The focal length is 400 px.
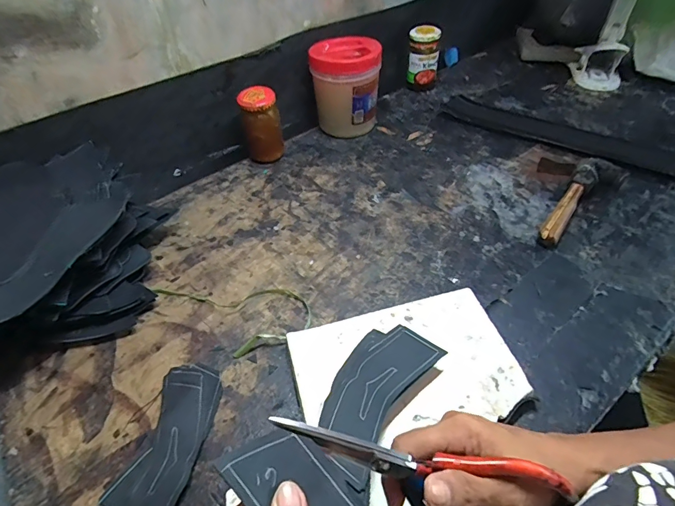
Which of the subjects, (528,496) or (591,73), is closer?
(528,496)

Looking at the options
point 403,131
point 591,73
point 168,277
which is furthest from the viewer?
point 591,73

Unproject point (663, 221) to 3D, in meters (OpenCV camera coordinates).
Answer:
(0.456, -0.044, 0.554)

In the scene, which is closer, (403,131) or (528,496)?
(528,496)

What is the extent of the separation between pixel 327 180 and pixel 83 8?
388 mm

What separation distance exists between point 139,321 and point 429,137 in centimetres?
55.5

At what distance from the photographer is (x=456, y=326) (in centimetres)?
43.5

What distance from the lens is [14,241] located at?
42.9cm

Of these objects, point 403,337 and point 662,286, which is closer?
point 403,337

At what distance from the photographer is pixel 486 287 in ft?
1.63

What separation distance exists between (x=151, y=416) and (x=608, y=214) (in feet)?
2.11

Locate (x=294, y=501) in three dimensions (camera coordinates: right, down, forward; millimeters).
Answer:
(-22, 130, 208)

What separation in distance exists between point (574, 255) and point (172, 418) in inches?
20.42

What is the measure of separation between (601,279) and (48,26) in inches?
29.49

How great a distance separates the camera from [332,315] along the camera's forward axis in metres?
0.48

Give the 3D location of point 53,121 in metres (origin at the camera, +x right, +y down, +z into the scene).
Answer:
(-0.388, -0.180, 0.542)

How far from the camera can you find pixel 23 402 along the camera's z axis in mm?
423

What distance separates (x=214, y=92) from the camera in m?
0.65

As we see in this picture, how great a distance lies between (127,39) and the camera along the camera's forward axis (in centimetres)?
54.1

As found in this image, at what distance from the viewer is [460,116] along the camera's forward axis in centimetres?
74.2

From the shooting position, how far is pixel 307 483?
22.2 centimetres

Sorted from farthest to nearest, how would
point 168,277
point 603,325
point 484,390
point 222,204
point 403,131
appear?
point 403,131, point 222,204, point 168,277, point 603,325, point 484,390

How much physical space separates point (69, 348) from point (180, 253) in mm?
173
